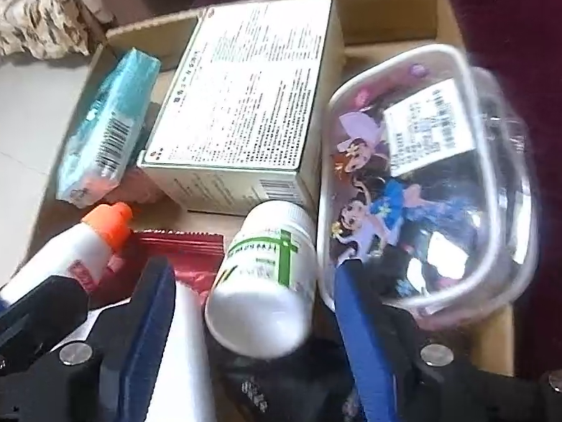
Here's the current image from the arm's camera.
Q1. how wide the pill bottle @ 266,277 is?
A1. 1.3 in

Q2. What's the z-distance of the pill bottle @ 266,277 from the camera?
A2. 5.4 in

